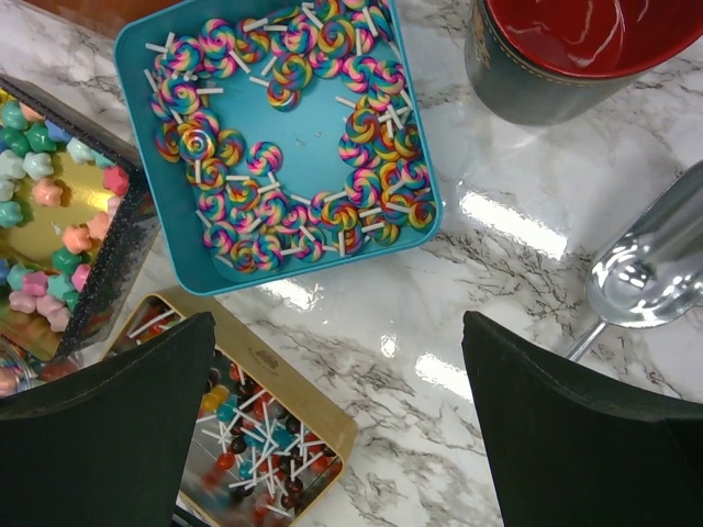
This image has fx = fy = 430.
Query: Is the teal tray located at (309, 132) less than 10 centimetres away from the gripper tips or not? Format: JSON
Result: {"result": false}
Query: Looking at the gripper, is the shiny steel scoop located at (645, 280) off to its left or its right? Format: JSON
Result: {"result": "right"}
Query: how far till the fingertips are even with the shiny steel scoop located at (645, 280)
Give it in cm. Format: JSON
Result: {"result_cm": 8.8}
